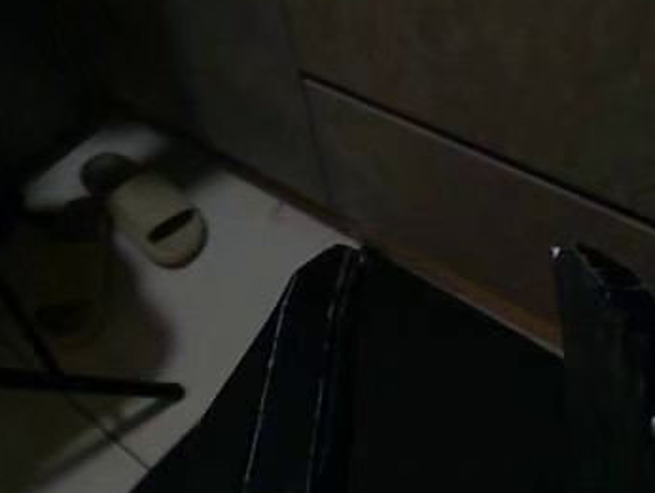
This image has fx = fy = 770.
Question: Which is further off, the point at (654, 48) or the point at (462, 196)?
[a] the point at (654, 48) [b] the point at (462, 196)
Answer: [b] the point at (462, 196)

Question: Which is at a greater distance from the camera, the point at (264, 357) or the point at (279, 236)?
[a] the point at (279, 236) [b] the point at (264, 357)
Answer: [a] the point at (279, 236)

Question: Given the point at (464, 173) and the point at (292, 418), return the one farther from the camera.
[a] the point at (464, 173) [b] the point at (292, 418)
Answer: [a] the point at (464, 173)

Question: depth of the point at (362, 8)
[a] 110.2 cm [b] 68.3 cm [c] 42.3 cm
Answer: [b] 68.3 cm

Question: Length of the straight line joining the point at (279, 236) and the point at (464, 173)?
[a] 137.8 cm [b] 40.8 cm [c] 74.9 cm
Answer: [b] 40.8 cm

Question: dist the point at (264, 357) to the point at (292, 418) (centimetres)?
Answer: 1.0 cm.

